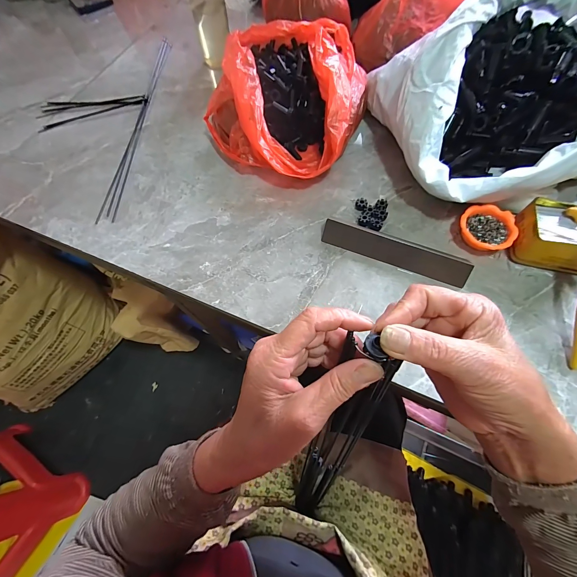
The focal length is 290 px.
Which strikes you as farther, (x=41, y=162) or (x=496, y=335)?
(x=41, y=162)

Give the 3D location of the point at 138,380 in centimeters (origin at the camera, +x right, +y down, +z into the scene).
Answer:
(-60.7, 37.5, 117.3)

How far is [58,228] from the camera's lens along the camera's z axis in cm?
49.0

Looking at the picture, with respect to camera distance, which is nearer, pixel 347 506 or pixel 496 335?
pixel 496 335

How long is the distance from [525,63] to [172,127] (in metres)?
0.612

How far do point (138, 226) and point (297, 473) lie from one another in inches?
19.40

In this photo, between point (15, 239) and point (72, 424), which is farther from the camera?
point (72, 424)

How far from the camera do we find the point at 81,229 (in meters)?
0.489

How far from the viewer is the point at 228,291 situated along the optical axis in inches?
16.90

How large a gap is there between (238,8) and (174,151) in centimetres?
56.7

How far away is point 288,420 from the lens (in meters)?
0.186

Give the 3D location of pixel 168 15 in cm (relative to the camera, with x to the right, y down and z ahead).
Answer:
(-32.7, -74.3, 78.8)

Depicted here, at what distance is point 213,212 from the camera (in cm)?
49.0

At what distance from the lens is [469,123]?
1.562 feet

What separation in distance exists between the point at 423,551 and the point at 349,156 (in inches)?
25.35

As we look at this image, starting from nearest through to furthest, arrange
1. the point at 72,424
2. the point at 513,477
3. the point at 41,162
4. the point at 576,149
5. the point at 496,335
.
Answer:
the point at 496,335, the point at 513,477, the point at 576,149, the point at 41,162, the point at 72,424

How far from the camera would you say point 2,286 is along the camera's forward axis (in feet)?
2.728

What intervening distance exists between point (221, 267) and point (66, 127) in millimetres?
491

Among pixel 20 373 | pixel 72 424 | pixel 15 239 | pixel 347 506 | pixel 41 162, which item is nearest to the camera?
pixel 347 506

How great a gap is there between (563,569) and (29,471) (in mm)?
1462

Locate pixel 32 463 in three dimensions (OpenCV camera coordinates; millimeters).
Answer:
(-940, 643, 1064)

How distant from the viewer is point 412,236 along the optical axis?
46.0 centimetres

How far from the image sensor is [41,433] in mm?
1108
